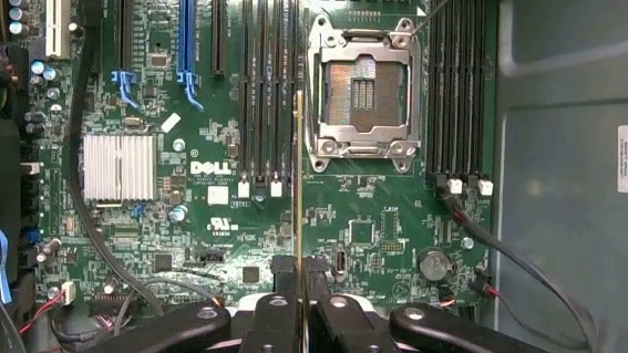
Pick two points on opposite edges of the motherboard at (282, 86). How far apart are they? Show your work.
Physical size: about 30.8 cm
Opposite edges: (31, 86), (493, 86)
Apparent size = 493 - 31 = 462 px
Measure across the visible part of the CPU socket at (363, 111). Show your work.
Physical size: about 8.5 cm
Opposite edges: (363, 30), (363, 158)
Apparent size = 158 - 30 = 128 px
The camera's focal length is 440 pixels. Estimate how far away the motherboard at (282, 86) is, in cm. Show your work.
Depth = focal length * physical size / apparent size = 440 * 30.8 / 462 = 29.3 cm
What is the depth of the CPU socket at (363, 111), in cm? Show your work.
Depth = focal length * physical size / apparent size = 440 * 8.5 / 128 = 29.2 cm
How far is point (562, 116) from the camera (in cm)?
23.5
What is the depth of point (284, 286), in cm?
12.9
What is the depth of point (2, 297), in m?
0.197
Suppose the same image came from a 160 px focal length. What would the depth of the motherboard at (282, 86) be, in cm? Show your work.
Depth = focal length * physical size / apparent size = 160 * 30.8 / 462 = 10.7 cm
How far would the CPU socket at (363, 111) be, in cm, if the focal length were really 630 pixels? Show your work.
Depth = focal length * physical size / apparent size = 630 * 8.5 / 128 = 41.8 cm
